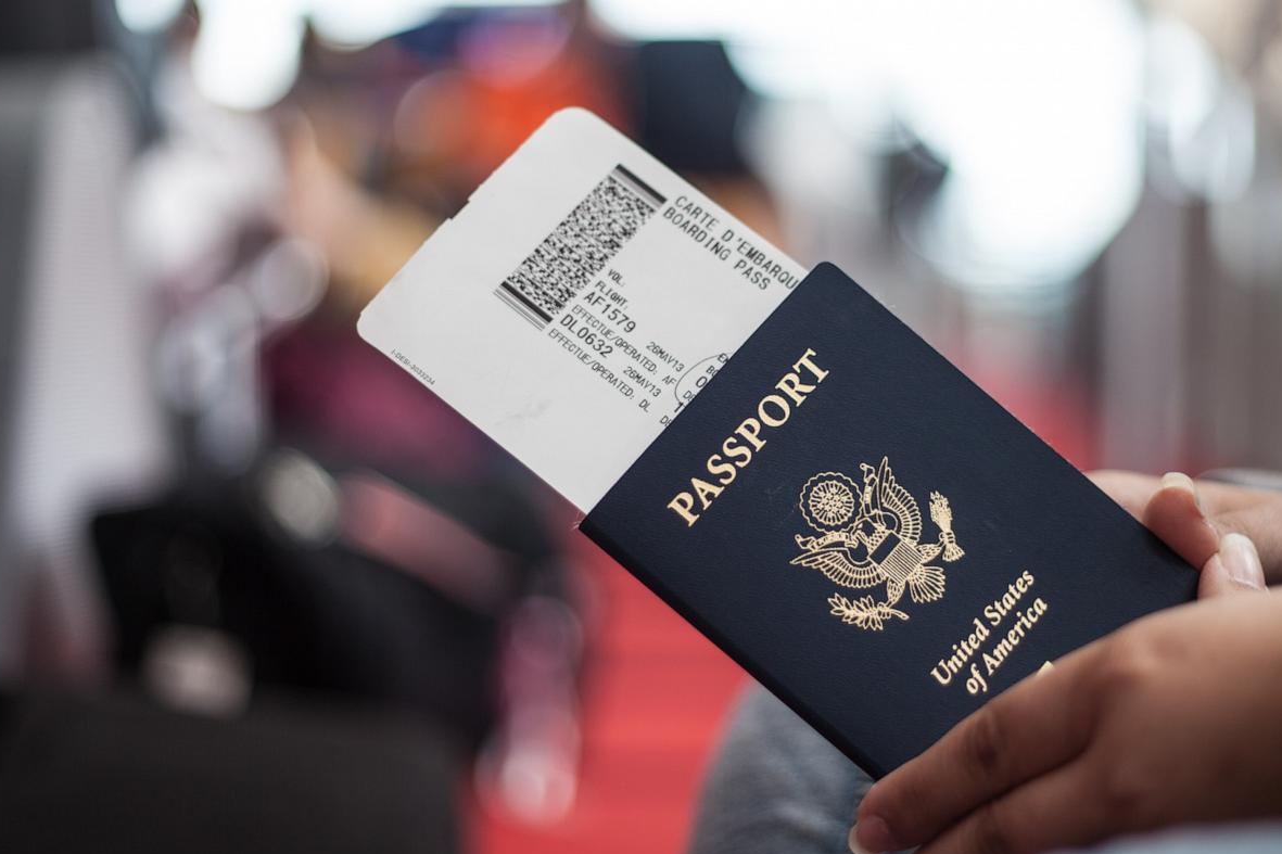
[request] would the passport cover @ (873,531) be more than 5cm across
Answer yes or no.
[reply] Yes
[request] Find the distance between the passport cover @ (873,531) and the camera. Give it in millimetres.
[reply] 469
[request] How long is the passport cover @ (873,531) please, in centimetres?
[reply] 14.0
